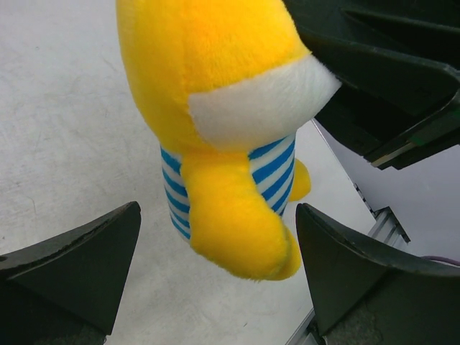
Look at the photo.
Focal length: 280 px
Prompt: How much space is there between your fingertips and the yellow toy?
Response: 0.081m.

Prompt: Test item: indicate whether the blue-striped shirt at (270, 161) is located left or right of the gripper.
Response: Right.

